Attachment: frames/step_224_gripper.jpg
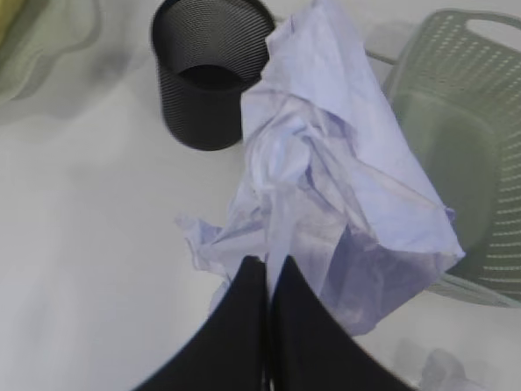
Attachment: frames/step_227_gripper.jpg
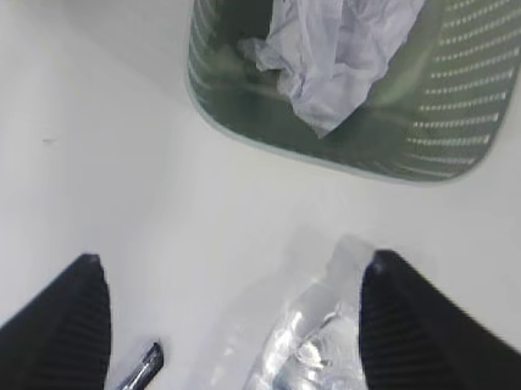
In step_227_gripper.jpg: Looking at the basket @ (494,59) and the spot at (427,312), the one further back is the basket @ (494,59).
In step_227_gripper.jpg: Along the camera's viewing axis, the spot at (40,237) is 341 millimeters out.
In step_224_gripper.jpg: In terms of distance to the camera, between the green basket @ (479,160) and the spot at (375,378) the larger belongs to the green basket @ (479,160).
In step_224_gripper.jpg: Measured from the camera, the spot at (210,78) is 375 millimeters away.
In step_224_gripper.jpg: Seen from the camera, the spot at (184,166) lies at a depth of 359 millimeters.
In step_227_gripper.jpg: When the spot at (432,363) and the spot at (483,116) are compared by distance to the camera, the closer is the spot at (432,363).
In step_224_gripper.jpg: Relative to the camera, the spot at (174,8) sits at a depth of 290 millimeters.
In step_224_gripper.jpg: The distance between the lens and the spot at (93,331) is 314 millimeters.
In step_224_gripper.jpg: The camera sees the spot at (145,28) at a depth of 393 millimeters.
